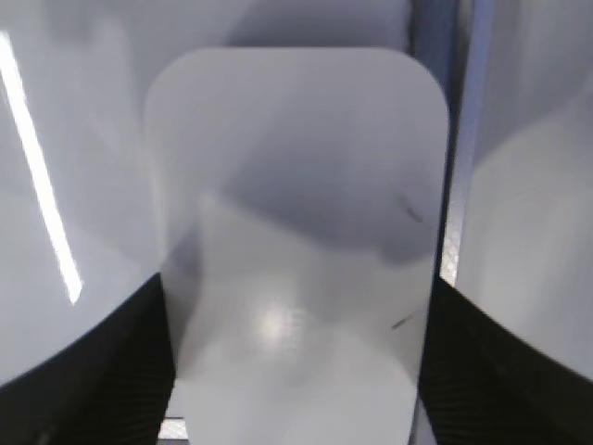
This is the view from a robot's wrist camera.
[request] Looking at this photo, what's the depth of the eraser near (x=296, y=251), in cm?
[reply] 9.9 centimeters.
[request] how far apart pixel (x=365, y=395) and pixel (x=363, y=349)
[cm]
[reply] 1.2 centimeters.
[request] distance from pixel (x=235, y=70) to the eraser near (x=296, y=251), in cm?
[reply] 3.9 centimeters.
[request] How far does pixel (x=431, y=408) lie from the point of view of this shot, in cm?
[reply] 10.5 centimeters.
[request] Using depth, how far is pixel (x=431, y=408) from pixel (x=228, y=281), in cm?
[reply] 5.5 centimeters.
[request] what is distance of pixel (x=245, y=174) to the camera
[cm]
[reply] 9.4 centimeters.
